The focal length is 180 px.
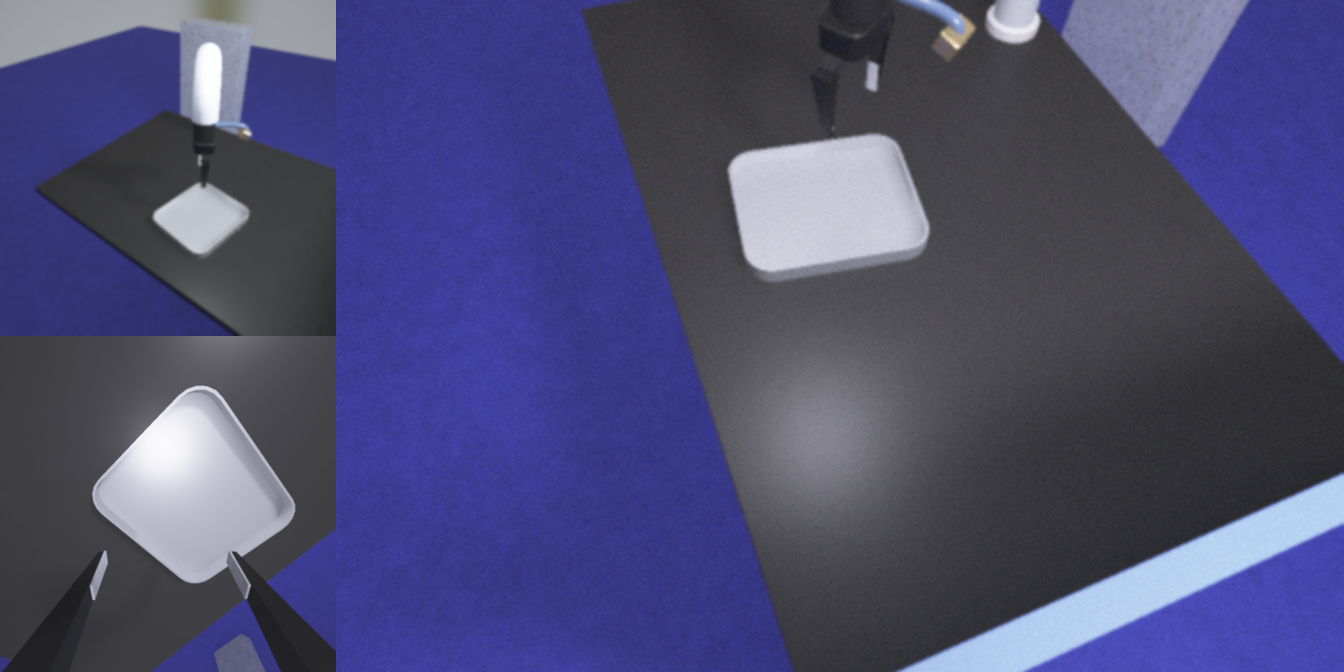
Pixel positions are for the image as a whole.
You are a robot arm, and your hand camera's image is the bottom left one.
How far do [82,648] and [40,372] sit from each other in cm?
53.8

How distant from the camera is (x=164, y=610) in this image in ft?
1.269

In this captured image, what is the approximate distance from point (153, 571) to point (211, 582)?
0.385ft

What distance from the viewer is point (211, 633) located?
176.1 centimetres

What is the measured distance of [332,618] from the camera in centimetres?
180.5

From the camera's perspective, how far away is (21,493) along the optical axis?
10.25 inches

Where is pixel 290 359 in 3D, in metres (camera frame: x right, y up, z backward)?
(0.146, 0.175, -0.229)

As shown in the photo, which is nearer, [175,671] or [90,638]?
[90,638]

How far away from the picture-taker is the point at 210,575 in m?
0.327

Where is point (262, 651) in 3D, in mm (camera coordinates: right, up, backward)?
(959, -1521, -1940)

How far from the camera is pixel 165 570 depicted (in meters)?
0.343

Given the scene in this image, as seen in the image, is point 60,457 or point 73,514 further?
point 73,514

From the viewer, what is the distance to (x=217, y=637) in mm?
1791

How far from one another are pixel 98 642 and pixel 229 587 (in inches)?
12.76

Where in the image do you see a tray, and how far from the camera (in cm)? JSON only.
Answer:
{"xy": [194, 488], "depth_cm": 28.1}

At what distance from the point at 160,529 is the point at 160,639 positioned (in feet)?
0.982

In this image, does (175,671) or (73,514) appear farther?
(175,671)

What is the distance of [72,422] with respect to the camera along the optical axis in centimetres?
23.1
